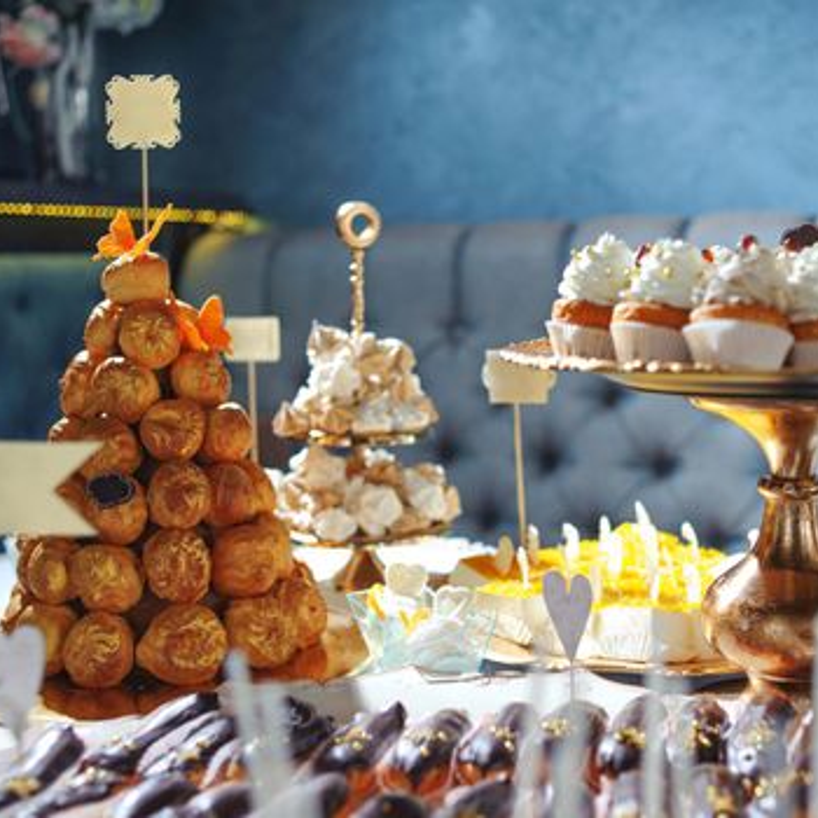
A string stretched from point (770,148) to the white stick at (244,711) would measure 1.73 metres.
distance from the tiered meringue stand at (363,562) to the croquembouche tower at (162,498) is roughly 0.42 metres
When the croquembouche tower at (162,498) and the tiered meringue stand at (363,562) are compared by distance to the camera, the closer is the croquembouche tower.
The distance of the gold serving tray at (136,692) from point (309,484) is about 0.42 metres.
In terms of distance to the camera, between the white stick at (244,711) and the gold serving tray at (136,692) the larger belongs to the gold serving tray.
distance from point (779,281) to point (784,449) is roughly 0.13 metres
Comparing how far point (784,449) and point (309,484) are from the camera, the farther is point (309,484).
